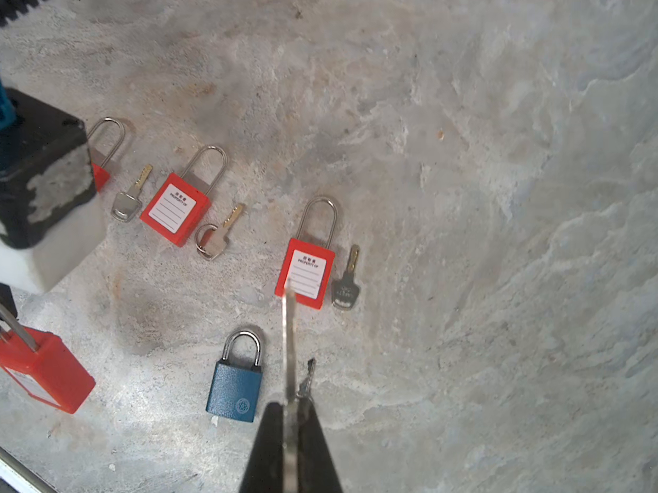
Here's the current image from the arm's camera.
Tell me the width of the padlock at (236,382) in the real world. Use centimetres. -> 3.7
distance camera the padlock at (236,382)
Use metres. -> 0.276
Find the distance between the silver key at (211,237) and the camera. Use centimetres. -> 30.7
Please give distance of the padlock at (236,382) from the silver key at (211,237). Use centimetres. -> 11.1
